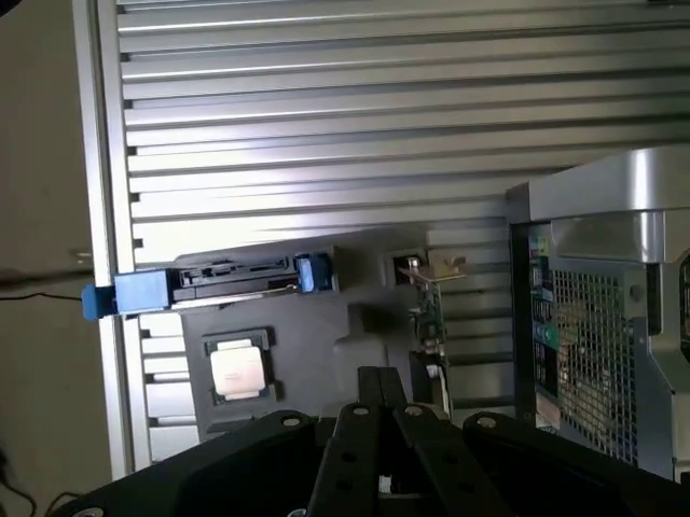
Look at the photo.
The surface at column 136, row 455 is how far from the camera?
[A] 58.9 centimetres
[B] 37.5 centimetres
[B]
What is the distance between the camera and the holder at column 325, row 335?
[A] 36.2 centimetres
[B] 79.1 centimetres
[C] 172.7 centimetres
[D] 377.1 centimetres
[A]
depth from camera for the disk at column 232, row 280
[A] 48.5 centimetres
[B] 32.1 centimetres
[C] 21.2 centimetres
[C]
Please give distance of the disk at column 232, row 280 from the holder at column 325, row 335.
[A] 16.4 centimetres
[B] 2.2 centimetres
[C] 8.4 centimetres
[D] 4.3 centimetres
[A]
